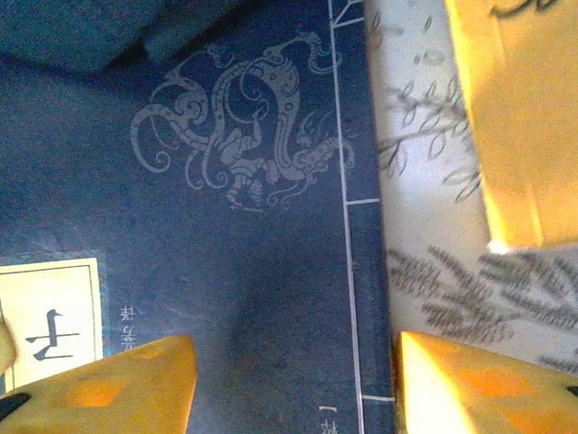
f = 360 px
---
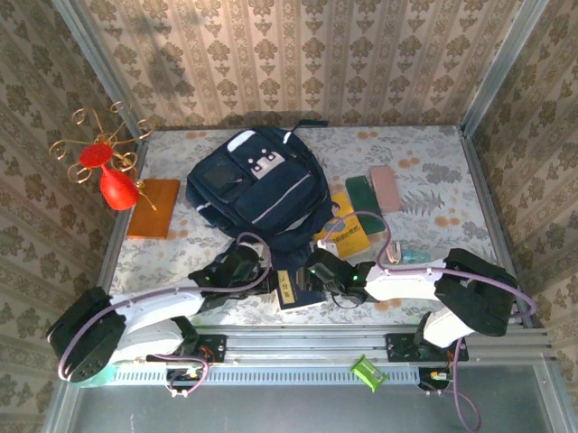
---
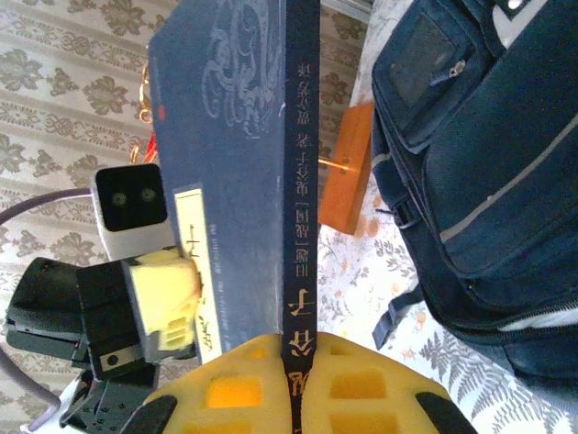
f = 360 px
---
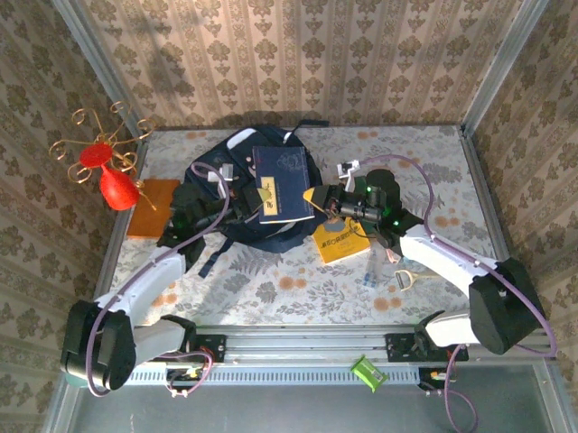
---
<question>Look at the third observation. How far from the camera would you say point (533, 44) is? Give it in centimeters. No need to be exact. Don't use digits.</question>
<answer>Twenty-five centimetres.</answer>
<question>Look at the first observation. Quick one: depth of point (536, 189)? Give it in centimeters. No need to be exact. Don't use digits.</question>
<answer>Seven centimetres.</answer>
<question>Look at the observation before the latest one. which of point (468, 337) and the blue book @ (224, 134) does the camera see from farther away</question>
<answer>Point (468, 337).</answer>
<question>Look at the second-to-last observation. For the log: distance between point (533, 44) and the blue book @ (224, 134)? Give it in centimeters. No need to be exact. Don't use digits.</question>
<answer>Twenty-five centimetres.</answer>
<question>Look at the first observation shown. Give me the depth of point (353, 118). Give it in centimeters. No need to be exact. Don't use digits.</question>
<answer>Ten centimetres.</answer>
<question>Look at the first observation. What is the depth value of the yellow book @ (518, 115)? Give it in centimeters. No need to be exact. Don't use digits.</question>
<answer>Eight centimetres.</answer>
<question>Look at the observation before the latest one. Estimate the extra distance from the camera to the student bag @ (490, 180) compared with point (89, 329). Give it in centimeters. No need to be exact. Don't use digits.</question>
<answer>Seven centimetres.</answer>
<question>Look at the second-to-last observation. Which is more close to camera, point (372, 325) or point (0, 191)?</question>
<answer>Point (372, 325).</answer>
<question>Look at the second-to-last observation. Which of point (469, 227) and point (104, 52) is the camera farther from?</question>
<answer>Point (104, 52).</answer>
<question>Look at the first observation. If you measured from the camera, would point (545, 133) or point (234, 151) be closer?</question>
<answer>Point (545, 133).</answer>
